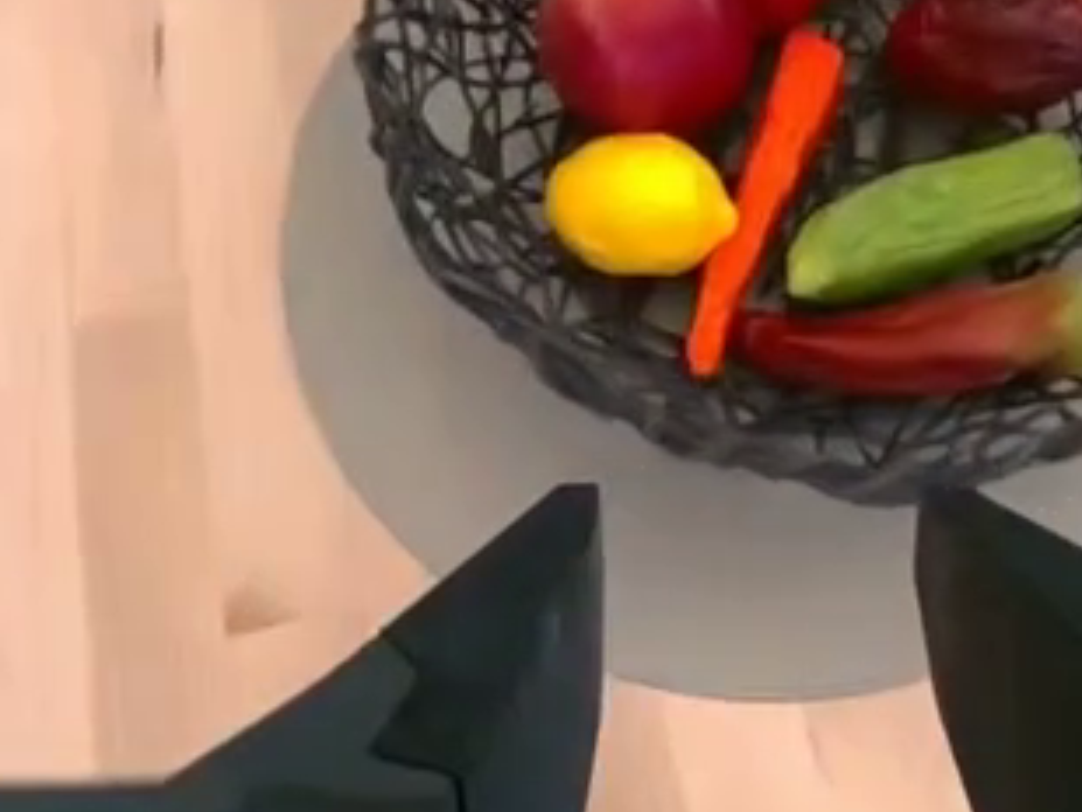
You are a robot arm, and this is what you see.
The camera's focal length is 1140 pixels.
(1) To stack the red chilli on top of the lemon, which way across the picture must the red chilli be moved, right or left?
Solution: left
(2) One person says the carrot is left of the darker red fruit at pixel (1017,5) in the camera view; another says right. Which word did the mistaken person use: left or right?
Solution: right
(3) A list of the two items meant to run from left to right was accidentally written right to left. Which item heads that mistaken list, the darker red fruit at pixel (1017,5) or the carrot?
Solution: the darker red fruit
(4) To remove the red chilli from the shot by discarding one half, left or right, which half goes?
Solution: right
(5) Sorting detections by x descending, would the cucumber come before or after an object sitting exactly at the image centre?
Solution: before
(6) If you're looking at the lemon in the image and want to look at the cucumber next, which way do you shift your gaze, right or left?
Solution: right
